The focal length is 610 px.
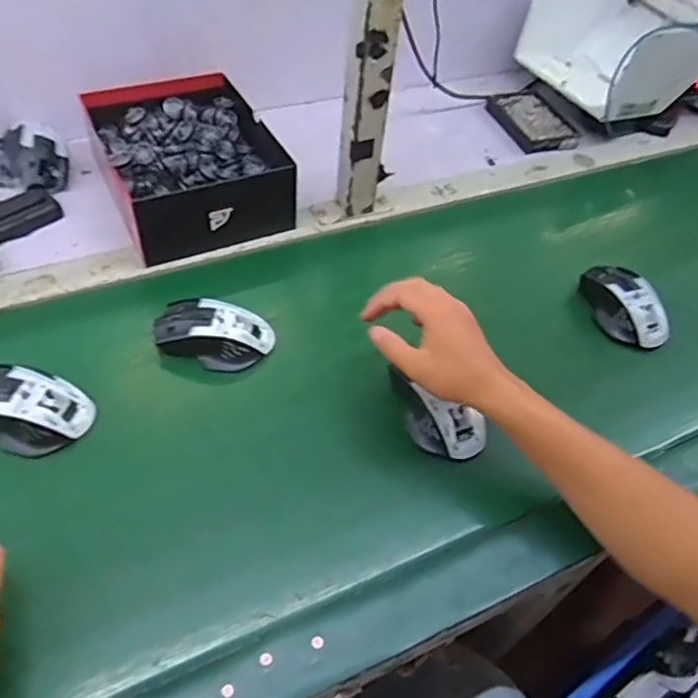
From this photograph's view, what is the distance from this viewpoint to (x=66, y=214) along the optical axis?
0.731 m

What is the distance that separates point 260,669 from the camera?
1.425ft

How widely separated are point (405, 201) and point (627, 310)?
0.307 metres

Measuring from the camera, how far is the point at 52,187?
74.6cm

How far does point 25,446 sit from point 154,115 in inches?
17.09

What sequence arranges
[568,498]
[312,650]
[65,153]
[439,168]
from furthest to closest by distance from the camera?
1. [439,168]
2. [65,153]
3. [568,498]
4. [312,650]

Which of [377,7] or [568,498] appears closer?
[568,498]

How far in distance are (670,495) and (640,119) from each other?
68.4cm

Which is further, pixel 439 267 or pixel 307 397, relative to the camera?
pixel 439 267

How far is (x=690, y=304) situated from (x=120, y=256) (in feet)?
3.525

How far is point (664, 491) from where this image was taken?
456mm

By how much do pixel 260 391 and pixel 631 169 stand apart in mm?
697

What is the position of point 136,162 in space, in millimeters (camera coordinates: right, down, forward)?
(-245, -215, 708)

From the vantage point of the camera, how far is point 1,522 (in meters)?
0.538

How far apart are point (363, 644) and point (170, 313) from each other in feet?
1.166

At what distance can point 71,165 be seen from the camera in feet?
2.542

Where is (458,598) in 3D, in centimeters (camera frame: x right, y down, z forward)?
(8.4, 19.2, 47.3)

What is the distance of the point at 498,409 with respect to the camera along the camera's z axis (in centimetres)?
48.2

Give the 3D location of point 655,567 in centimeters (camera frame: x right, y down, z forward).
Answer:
(22.8, 16.2, 45.6)

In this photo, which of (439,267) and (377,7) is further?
(439,267)

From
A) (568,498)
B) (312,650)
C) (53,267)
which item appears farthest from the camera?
(53,267)

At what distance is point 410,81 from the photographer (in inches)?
34.32

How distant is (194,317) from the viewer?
0.595 meters
